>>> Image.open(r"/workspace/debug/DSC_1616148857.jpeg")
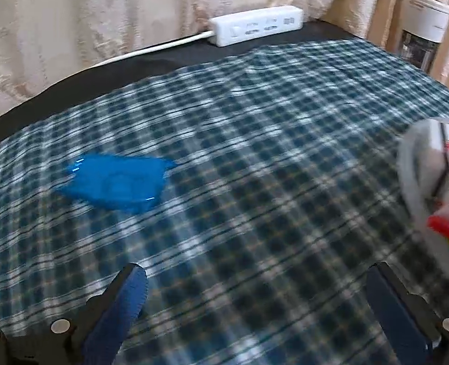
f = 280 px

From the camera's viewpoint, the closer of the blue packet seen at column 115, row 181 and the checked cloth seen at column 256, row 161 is the blue packet.
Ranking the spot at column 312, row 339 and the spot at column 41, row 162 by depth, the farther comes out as the spot at column 41, row 162.
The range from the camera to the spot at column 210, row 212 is 20.8 centimeters.
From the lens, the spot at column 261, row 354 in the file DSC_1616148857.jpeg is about 14.0 centimeters away.
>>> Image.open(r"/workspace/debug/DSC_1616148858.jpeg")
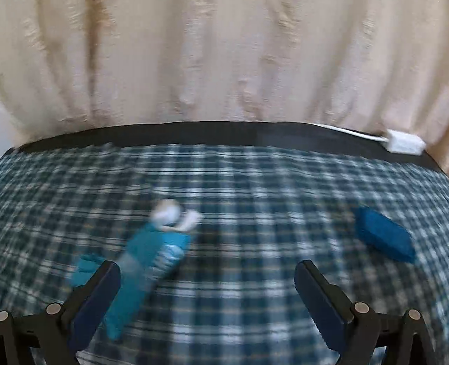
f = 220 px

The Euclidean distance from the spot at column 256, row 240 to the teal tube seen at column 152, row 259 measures 10.5 centimeters.
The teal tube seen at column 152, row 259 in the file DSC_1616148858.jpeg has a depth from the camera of 13.9 centimeters.
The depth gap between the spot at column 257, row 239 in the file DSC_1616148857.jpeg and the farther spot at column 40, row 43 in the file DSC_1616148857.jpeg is 11.6 centimeters.
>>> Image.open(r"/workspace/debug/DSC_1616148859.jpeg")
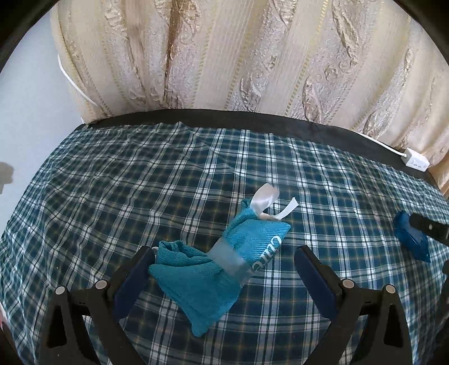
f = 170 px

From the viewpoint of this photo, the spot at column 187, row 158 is 21.5 centimeters away.
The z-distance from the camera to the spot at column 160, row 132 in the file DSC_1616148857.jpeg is 27.5 centimeters.
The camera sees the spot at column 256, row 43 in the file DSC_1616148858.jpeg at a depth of 28.4 centimeters.
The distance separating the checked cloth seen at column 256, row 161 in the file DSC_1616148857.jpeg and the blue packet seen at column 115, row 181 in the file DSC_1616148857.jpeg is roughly 11.7 centimeters.
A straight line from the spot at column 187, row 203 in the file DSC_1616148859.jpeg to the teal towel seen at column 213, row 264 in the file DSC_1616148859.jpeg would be 8.8 centimeters long.
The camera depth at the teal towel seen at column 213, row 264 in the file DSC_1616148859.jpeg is 9.5 centimeters.
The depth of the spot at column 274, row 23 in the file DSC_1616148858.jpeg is 25.9 centimeters.
